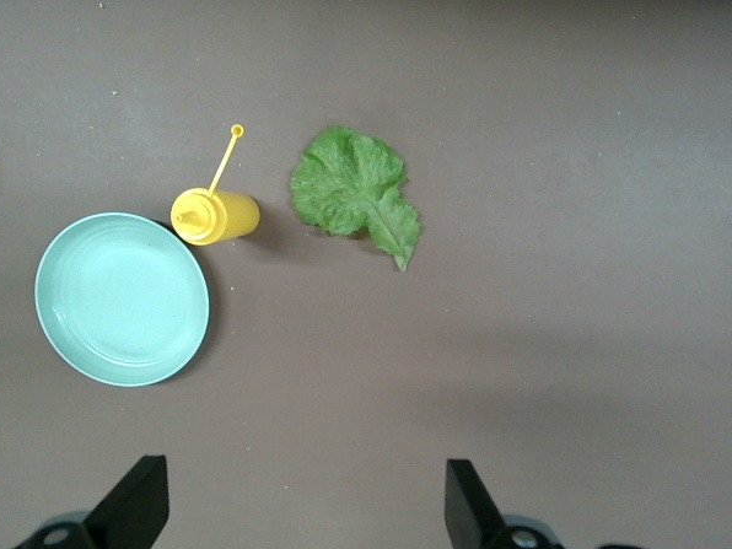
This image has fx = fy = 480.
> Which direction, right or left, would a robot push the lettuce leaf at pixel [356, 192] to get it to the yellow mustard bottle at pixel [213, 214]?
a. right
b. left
b
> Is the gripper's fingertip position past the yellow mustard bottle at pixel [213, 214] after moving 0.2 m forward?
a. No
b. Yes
a
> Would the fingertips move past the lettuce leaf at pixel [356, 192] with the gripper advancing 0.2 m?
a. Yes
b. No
b
